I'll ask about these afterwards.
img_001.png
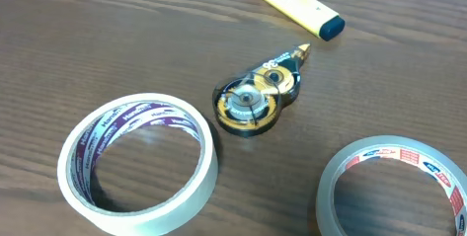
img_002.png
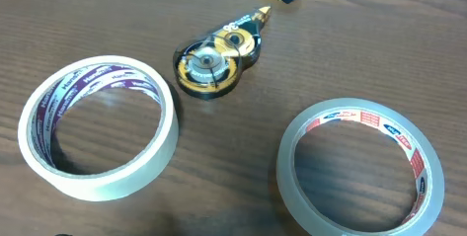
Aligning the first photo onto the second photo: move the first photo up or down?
up

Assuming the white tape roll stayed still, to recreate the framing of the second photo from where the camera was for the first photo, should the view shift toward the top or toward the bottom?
toward the bottom

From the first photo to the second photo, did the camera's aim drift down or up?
down

